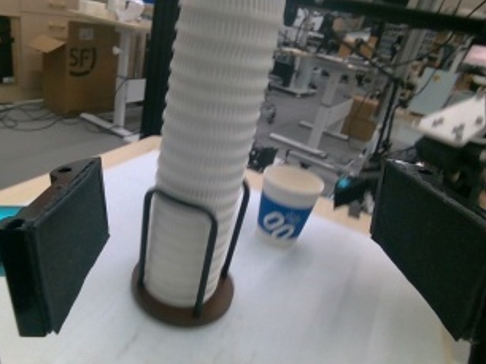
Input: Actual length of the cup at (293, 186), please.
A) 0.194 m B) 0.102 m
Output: B) 0.102 m
